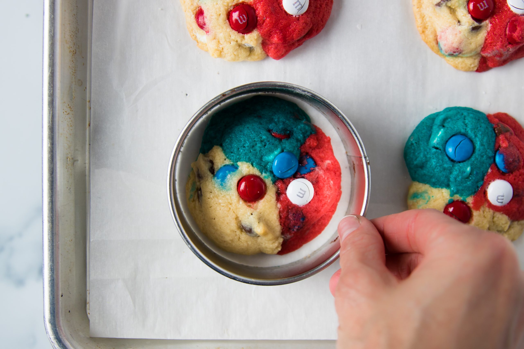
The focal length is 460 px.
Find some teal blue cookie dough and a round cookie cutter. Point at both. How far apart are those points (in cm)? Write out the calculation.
Teal blue cookie dough: at (256, 131), depth: about 21.1 cm
Round cookie cutter: at (192, 150), depth: about 21.6 cm
Offset across the image: about 3.2 cm
Depth offset = 21.6 - 21.1 = 0.5 cm
Total distance = sqrt(offset across the image^2 + depth offset^2) = sqrt(3.2^2 + 0.5^2) = 3.2 cm
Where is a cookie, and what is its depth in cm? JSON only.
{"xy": [263, 179], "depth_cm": 21.1}
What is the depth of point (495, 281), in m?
0.14
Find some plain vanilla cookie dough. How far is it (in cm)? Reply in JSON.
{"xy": [232, 209], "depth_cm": 21.2}
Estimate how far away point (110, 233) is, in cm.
23.4
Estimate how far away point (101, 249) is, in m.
0.23
